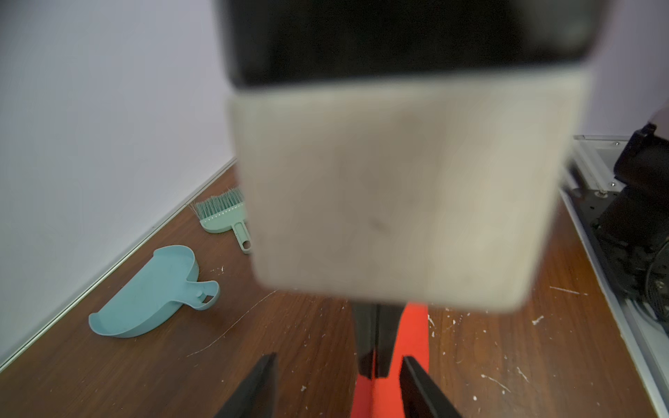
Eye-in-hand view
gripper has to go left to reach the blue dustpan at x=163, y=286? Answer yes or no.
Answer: Yes
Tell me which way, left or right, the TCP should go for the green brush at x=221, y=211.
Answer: Left, that's it.
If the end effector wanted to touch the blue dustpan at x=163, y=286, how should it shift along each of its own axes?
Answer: You'd move 257 mm left, 145 mm down and 215 mm forward.
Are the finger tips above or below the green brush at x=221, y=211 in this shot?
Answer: The finger tips appear below the green brush at x=221, y=211 in the shot.
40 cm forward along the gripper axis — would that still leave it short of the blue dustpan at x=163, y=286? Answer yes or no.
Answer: No
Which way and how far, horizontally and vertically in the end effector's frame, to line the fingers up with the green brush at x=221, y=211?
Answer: The in-plane displacement from the gripper axis to the green brush at x=221, y=211 amounts to 216 mm left and 90 mm down.
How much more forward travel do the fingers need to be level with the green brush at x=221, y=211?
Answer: That'd be 350 mm.
